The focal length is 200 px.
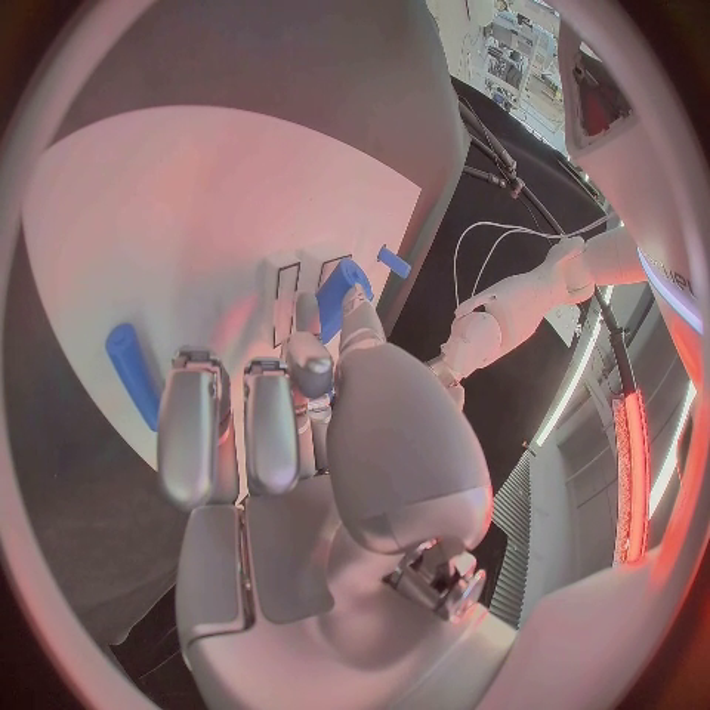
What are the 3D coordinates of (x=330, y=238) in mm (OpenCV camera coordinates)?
(-14, -75, 152)

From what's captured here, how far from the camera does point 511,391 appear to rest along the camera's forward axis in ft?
2.733

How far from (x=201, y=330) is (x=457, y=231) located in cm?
77.8

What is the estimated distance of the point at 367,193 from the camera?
159 millimetres

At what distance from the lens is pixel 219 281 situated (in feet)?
0.294

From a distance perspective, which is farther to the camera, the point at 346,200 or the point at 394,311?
the point at 394,311

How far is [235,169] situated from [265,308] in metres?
0.075

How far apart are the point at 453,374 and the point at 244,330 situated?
0.370m

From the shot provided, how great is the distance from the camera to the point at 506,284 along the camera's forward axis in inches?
12.37

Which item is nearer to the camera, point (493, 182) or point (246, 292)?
point (246, 292)

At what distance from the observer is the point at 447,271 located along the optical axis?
0.681 metres

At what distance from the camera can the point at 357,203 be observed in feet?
0.506

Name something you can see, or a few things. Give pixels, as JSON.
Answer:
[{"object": "loose blue peg", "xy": [130, 372]}]

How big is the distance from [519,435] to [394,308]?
3.111 ft

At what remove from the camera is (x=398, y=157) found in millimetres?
167

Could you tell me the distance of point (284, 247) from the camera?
0.118 meters

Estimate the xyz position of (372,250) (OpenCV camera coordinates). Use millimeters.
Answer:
(29, -99, 226)

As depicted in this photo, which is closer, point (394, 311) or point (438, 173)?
point (438, 173)
